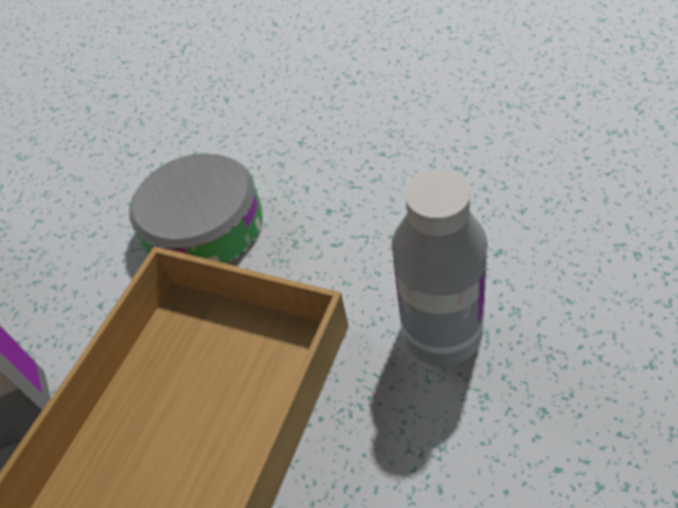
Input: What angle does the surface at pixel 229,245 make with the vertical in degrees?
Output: about 0°
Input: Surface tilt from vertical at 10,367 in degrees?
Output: about 0°
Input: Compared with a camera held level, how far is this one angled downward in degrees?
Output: about 51°
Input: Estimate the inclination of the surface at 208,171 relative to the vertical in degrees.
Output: about 90°
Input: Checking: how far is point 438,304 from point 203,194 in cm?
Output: about 19cm
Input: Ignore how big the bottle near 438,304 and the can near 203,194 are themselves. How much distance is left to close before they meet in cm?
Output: about 12cm
